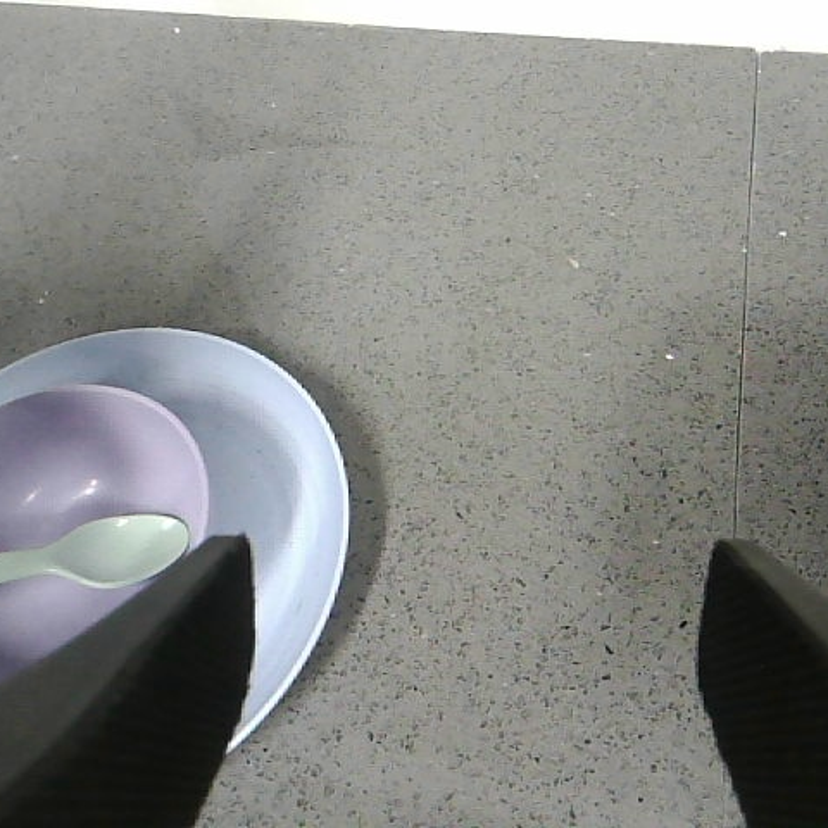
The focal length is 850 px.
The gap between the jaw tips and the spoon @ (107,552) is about 0.309 meters.
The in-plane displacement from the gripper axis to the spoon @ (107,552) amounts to 0.164 meters left and 0.131 meters down.
